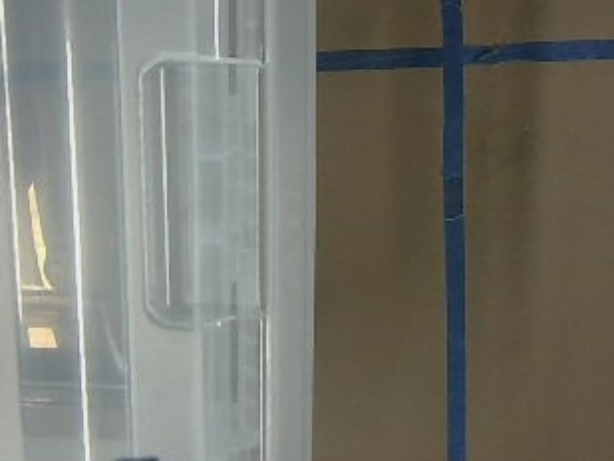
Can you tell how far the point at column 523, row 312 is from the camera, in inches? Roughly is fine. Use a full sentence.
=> From the viewpoint of this photo, the point at column 523, row 312 is 19 in away.
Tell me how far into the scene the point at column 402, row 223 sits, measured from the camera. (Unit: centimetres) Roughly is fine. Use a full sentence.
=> From the lens, the point at column 402, row 223 is about 47 cm away.
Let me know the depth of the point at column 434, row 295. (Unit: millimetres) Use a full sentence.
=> The camera is separated from the point at column 434, row 295 by 486 mm.
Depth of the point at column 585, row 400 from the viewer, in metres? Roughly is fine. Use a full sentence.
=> The distance between the lens and the point at column 585, row 400 is 0.50 m.
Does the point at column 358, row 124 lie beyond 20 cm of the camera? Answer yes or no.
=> yes
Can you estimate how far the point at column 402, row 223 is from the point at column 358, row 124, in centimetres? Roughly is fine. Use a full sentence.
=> The vector from the point at column 358, row 124 to the point at column 402, row 223 has a length of 6 cm.
